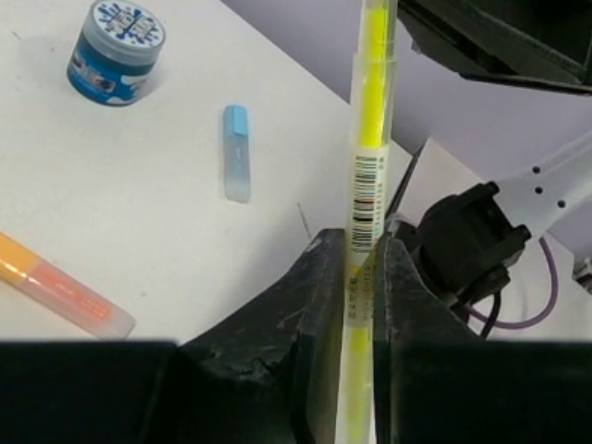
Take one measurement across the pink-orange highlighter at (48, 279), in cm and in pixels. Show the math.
True span ≈ 2.3 cm
Endpoints: (36, 300), (56, 268)
Apparent span = √((56 - 36)² + (300 - 268)²) = 38 px
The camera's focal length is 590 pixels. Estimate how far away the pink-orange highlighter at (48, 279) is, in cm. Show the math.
Depth = focal length · true span / apparent span = 590 · 2.3 / 38 = 35.7 cm
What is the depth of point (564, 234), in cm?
84.2
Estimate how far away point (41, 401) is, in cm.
3.2
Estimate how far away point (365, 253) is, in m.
0.135
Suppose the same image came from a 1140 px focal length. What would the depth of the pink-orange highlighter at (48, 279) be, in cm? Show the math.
Depth = focal length · true span / apparent span = 1140 · 2.3 / 38 = 69.0 cm
